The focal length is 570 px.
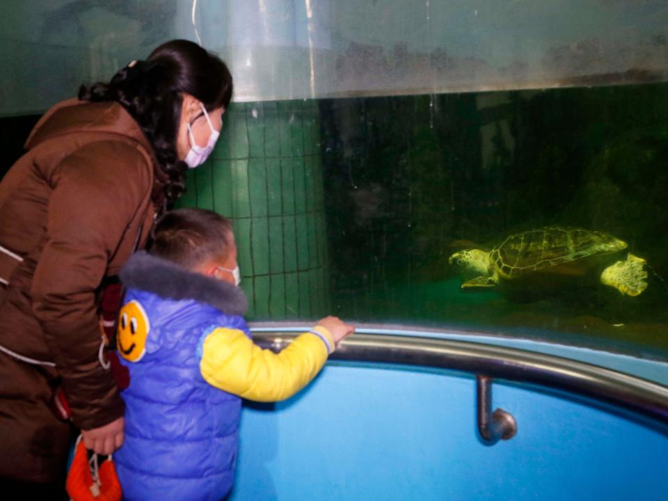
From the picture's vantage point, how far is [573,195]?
5629mm

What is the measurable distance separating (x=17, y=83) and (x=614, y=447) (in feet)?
13.7

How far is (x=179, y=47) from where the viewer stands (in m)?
1.08

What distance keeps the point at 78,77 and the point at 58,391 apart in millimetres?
2916

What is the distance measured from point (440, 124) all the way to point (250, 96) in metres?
2.73

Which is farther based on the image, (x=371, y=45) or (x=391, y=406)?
(x=371, y=45)

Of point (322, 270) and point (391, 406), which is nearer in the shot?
point (391, 406)

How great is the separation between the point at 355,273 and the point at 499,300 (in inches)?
61.1

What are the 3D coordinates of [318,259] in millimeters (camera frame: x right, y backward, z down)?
(-106, -3896, 59)

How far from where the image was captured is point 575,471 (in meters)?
1.25

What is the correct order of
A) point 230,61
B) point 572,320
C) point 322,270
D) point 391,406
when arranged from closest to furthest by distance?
point 391,406
point 230,61
point 322,270
point 572,320

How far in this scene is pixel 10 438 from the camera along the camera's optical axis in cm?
103

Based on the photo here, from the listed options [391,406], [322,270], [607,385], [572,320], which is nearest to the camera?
[607,385]

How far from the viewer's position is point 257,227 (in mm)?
3662

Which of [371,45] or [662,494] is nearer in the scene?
[662,494]

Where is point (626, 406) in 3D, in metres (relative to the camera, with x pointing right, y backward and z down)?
(0.53, -1.04, 0.28)

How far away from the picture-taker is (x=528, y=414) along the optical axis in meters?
1.29

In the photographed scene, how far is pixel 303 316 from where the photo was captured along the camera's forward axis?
3949 millimetres

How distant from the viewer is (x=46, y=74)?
12.1 feet

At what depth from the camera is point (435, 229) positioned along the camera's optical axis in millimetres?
6105

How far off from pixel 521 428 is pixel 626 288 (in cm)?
479

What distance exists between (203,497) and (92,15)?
3001 mm

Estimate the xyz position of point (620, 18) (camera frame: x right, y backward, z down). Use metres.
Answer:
(2.26, -4.53, -1.83)
